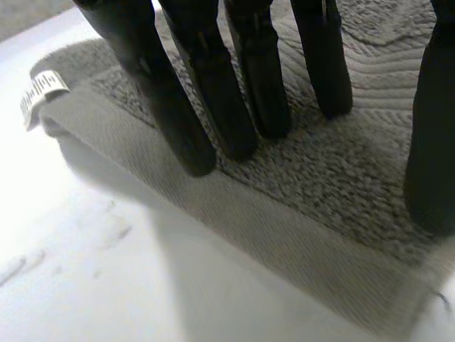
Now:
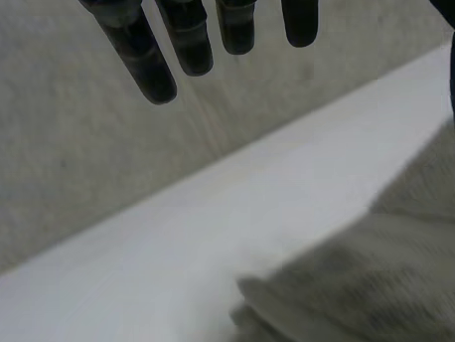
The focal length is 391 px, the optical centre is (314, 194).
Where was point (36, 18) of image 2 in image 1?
out of view
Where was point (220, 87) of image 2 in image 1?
out of view
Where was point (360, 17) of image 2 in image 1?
out of view
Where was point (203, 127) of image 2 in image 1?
out of view
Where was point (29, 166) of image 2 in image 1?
out of view
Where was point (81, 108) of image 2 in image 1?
out of view
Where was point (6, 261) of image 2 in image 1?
out of view
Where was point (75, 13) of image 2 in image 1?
out of view
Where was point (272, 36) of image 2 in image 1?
out of view
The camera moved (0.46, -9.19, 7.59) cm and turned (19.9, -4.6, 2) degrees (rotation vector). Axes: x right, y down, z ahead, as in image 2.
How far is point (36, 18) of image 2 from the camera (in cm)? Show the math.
Same point in image 1: out of view, so can't triangulate
Depth ~ 51.3 cm
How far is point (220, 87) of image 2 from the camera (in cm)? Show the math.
Same point in image 1: out of view, so can't triangulate
Depth ~ 64.9 cm
